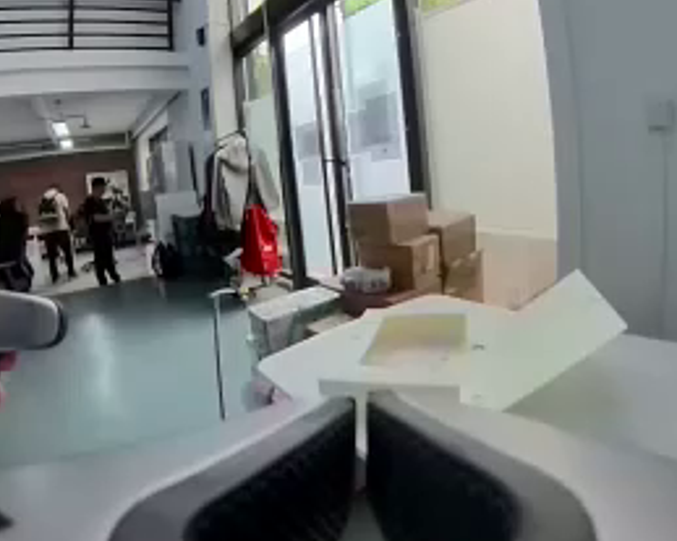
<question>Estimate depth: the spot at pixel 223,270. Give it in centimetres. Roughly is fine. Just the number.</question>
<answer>416</answer>
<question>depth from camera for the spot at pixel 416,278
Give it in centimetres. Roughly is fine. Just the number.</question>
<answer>150</answer>
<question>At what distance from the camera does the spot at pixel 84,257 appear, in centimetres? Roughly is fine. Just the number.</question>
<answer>519</answer>
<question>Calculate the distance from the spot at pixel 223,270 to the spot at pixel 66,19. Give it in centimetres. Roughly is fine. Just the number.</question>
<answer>370</answer>
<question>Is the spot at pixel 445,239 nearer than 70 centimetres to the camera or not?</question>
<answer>No</answer>
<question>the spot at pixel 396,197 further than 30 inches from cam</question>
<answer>Yes</answer>
